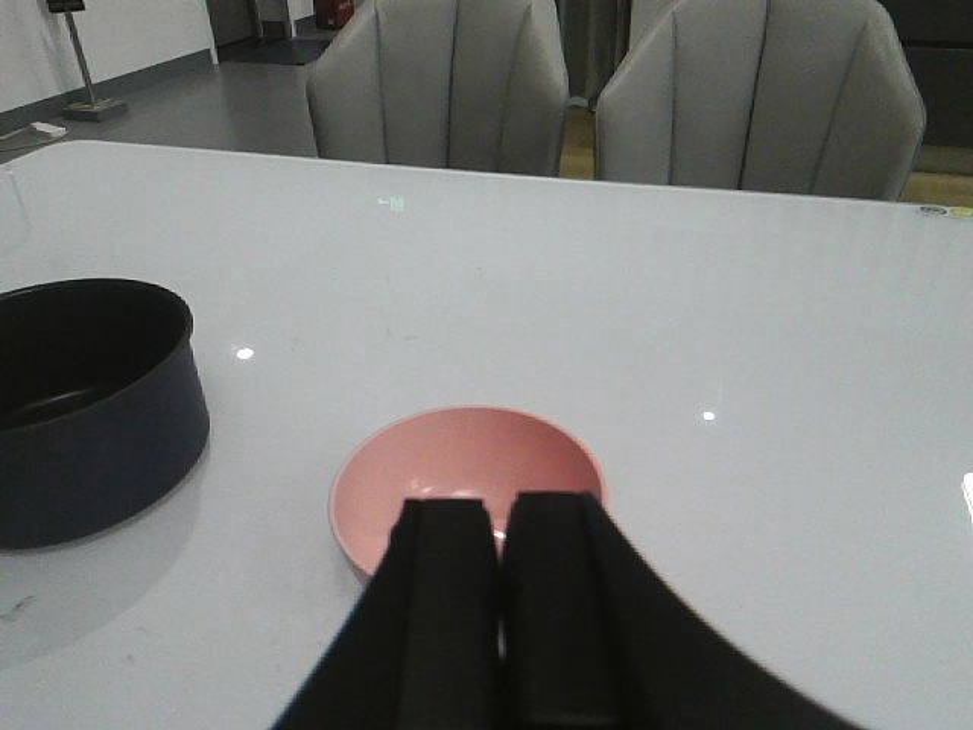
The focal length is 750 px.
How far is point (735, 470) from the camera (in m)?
0.460
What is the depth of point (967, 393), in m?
0.522
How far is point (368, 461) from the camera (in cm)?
39.6
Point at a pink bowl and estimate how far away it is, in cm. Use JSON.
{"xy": [475, 452], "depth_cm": 42.2}
